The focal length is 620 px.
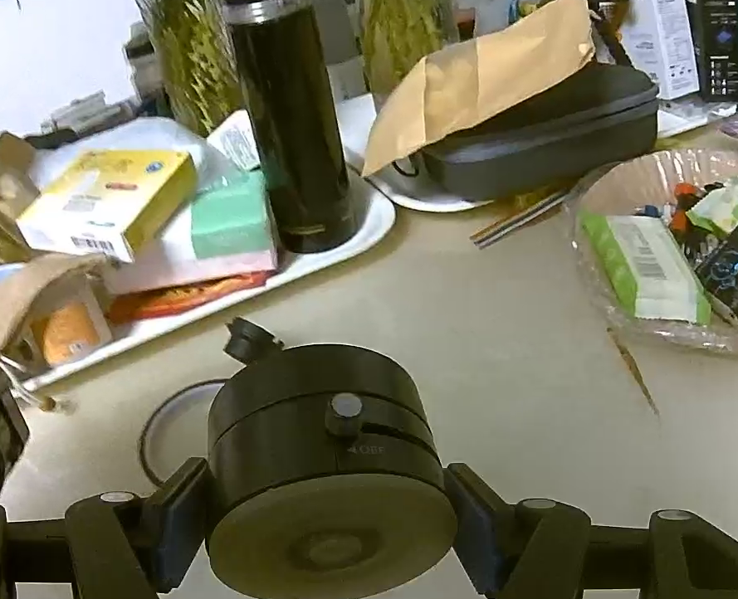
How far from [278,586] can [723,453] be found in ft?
0.852

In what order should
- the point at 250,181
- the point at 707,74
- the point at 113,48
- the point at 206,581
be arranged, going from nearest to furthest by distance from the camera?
1. the point at 206,581
2. the point at 250,181
3. the point at 707,74
4. the point at 113,48

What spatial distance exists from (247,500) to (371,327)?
0.307 meters

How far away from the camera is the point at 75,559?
0.236 feet

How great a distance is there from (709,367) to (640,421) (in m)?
0.062

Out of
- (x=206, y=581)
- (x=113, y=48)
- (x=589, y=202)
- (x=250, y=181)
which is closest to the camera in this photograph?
(x=206, y=581)

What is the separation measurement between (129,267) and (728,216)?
432mm

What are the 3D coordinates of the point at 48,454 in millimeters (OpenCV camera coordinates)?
(-209, 101, 361)

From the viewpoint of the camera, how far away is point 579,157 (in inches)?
17.81

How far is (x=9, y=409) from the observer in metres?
0.190

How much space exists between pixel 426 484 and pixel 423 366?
0.266 meters

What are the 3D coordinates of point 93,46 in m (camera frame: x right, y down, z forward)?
(-0.459, -0.434, 0.918)

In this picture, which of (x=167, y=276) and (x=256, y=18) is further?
(x=167, y=276)

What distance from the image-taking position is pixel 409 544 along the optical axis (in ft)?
0.378

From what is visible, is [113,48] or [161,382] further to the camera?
[113,48]

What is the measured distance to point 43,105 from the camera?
93.4cm

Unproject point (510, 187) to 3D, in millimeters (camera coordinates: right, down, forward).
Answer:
(107, -85, 458)

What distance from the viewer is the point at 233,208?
44.8cm

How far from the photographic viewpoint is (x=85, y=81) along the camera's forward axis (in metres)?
0.941

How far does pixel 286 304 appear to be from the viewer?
0.445 metres

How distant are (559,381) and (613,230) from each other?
0.115 m

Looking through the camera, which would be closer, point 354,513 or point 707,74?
point 354,513

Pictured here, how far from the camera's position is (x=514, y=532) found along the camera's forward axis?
3.76 inches
